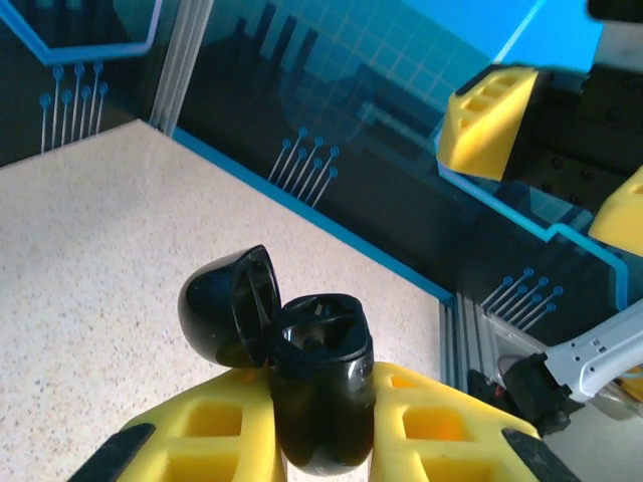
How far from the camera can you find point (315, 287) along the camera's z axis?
0.65m

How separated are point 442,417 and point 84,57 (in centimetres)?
67.2

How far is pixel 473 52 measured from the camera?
0.63 meters

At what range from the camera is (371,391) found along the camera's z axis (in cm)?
7.1

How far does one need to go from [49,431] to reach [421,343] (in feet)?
1.72

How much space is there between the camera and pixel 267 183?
0.84 meters

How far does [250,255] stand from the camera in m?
0.09

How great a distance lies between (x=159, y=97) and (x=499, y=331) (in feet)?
2.78

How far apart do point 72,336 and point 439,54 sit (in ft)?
2.16

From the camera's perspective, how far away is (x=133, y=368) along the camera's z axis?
411mm

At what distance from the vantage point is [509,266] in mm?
793

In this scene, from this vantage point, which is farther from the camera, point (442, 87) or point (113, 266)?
point (442, 87)

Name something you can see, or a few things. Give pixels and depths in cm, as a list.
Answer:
- black charging case [322,386]: 6.6 cm

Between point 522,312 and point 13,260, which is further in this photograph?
point 522,312

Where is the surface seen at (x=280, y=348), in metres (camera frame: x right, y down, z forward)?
(-0.007, 0.020, 0.072)

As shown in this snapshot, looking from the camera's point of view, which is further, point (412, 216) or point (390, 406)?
point (412, 216)

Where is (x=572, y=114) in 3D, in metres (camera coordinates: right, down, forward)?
(0.128, -0.064, 0.198)

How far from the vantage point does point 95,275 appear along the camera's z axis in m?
0.47
